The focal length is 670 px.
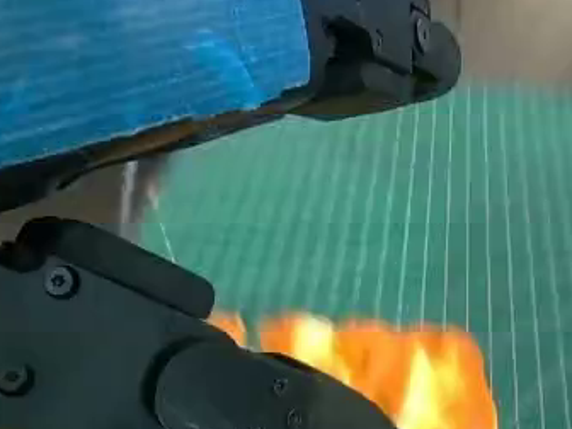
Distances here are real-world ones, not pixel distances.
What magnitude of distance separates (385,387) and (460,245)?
12.9 cm

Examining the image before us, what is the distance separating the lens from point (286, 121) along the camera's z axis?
0.38 metres

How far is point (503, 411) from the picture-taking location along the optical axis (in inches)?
9.56

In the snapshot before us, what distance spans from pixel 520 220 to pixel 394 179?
2.59 inches

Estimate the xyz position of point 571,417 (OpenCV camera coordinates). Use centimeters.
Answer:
(10.8, 7.7, 24.0)

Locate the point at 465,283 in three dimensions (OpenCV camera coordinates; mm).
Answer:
(80, 31, 290)

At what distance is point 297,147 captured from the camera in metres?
0.36

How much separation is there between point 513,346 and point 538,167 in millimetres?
123

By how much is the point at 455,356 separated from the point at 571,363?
0.08 meters

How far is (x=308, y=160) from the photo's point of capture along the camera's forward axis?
354 mm

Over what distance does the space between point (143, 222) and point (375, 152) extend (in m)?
0.13

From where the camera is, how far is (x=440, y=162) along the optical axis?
0.35 meters

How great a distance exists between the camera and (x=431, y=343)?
213 mm

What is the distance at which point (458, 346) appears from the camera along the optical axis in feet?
0.70

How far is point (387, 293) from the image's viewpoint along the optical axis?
28.7 centimetres

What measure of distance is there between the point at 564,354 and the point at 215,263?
0.15m

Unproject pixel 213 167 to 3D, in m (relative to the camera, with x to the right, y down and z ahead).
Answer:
(-0.037, -0.023, 0.349)

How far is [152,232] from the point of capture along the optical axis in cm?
31.6
